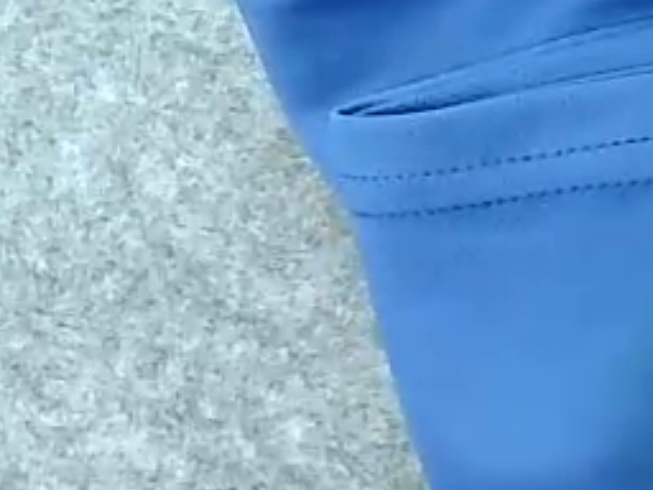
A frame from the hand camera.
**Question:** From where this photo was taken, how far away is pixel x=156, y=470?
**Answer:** Looks like 0.258 metres.

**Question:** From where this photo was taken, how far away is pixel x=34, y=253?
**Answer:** Looks like 0.265 metres.

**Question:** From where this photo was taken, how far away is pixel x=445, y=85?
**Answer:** Looks like 0.206 metres.

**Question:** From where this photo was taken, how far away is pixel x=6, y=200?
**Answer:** Looks like 0.267 metres.

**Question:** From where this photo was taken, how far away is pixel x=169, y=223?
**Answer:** Looks like 0.256 metres.

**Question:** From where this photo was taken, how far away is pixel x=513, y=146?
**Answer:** Looks like 0.193 metres.

